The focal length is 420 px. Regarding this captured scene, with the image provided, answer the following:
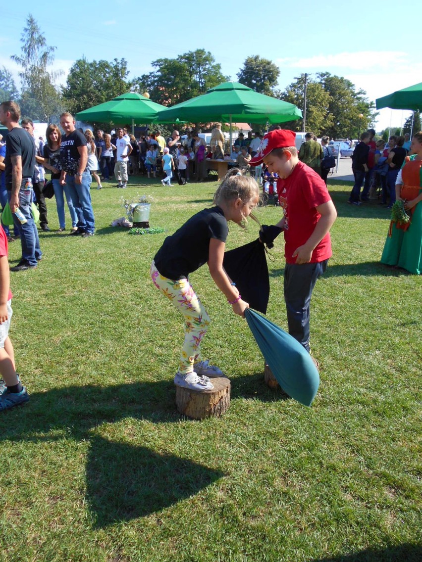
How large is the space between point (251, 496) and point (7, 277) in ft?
6.67

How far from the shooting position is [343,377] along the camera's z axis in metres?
3.52

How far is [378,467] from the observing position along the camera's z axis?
2559 mm

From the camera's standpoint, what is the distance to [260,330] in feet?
8.71

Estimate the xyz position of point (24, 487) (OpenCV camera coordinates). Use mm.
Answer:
(-1091, 1210, 2457)

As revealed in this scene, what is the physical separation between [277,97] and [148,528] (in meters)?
69.3

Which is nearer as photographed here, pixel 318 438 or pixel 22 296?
pixel 318 438

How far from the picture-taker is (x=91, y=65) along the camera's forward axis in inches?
2709

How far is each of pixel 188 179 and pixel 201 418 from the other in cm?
1621

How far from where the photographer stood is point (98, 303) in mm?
5109

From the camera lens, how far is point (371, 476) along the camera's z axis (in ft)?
8.23

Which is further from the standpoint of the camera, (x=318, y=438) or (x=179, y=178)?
(x=179, y=178)

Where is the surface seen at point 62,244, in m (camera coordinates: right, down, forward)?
(-2.71, -0.66, 7.64)

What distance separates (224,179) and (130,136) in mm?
18105

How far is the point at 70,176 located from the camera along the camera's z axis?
25.2 ft

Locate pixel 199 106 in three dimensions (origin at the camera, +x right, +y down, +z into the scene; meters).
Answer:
(-0.38, -6.02, 14.43)

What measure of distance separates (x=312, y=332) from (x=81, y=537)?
112 inches

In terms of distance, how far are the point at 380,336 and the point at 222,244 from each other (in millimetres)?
2388

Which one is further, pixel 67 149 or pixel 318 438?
pixel 67 149

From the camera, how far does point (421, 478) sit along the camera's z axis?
248 cm

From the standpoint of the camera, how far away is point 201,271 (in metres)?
6.24

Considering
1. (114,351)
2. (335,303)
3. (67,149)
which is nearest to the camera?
(114,351)

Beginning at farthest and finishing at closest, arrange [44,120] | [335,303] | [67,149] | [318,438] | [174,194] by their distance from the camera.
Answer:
[44,120] → [174,194] → [67,149] → [335,303] → [318,438]
